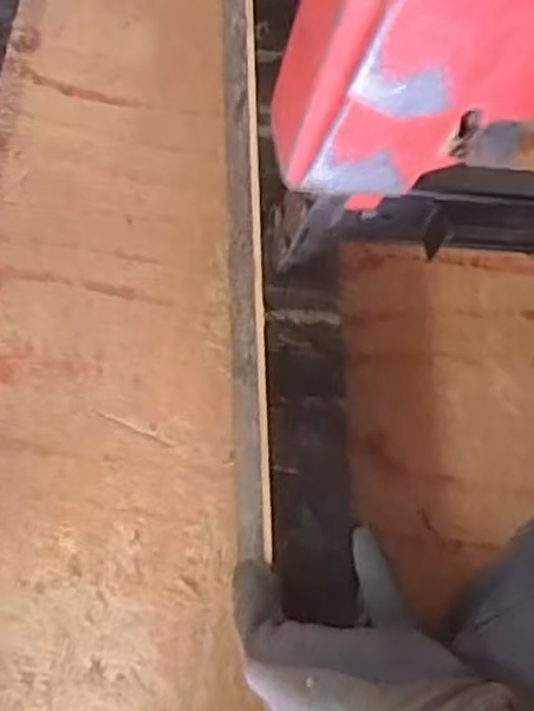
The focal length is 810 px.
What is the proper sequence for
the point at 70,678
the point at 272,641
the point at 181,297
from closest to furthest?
the point at 272,641 < the point at 70,678 < the point at 181,297

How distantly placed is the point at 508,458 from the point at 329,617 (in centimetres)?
16.1

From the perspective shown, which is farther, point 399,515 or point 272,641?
point 399,515

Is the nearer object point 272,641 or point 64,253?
point 272,641

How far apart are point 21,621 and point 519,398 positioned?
0.325m

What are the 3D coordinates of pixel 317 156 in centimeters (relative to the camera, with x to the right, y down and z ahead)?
(2.0, -7.9, 32.5)

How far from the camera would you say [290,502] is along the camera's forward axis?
43.1 centimetres

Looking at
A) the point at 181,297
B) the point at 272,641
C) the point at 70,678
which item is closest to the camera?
the point at 272,641

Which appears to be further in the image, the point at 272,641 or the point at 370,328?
the point at 370,328

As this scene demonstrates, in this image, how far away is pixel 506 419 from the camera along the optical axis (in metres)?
0.512

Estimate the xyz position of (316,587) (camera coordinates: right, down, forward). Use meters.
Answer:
(0.024, 0.119, 0.425)

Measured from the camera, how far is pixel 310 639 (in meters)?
0.361

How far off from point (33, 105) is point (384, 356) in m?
0.276

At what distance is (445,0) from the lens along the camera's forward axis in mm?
256

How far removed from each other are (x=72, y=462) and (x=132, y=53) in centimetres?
26.9

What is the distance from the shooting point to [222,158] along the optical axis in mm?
524

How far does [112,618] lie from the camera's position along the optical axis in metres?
0.465

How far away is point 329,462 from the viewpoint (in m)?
0.440

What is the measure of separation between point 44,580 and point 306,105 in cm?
30.8

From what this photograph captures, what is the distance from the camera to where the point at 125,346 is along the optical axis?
19.37 inches

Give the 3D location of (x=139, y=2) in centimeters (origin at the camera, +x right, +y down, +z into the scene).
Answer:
(-8.6, -23.7, 53.6)

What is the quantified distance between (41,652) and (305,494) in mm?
178

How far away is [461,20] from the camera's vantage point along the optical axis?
0.868ft
